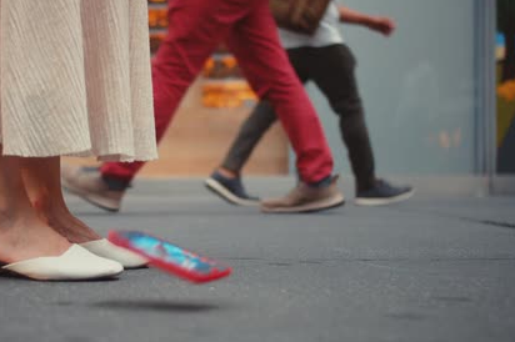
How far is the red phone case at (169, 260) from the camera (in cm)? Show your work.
Opposite edges: (108, 232), (220, 279)
Physical span ≈ 17.7 cm
Span in the image = sqrt((220 - 108)^2 + (279 - 232)^2) = 121 px
Focal length ≈ 870 px
Distance = focal length * physical span / span in the image = 870 * 17.7 / 121 = 127.3 cm
